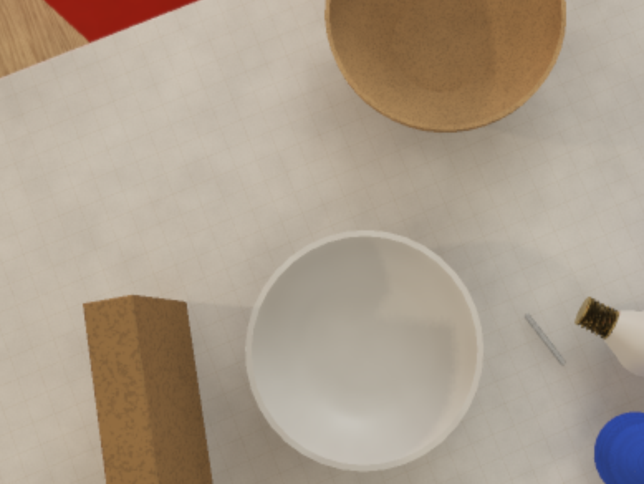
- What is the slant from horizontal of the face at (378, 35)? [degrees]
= 39
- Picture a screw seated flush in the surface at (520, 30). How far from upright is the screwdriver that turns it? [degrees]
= 46
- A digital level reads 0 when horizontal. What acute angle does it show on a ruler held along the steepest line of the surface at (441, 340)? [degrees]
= 37
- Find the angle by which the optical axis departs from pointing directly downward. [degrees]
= 8
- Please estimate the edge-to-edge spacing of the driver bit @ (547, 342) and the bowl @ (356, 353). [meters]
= 0.037
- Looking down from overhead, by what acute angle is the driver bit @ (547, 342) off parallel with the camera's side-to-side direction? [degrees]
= 54
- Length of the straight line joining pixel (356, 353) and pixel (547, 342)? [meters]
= 0.101
